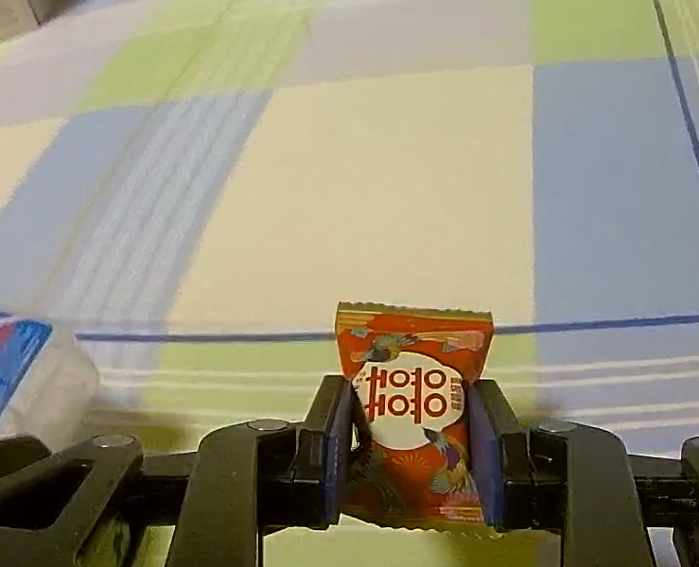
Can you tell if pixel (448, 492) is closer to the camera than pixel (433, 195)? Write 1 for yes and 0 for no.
1
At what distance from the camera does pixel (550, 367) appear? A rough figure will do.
Roughly 236 mm
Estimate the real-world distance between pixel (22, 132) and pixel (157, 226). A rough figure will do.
Roughly 178 mm
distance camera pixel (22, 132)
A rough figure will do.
Roughly 435 mm
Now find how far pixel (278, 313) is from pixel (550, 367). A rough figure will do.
Roughly 108 mm
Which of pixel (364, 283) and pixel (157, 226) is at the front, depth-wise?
Pixel (364, 283)
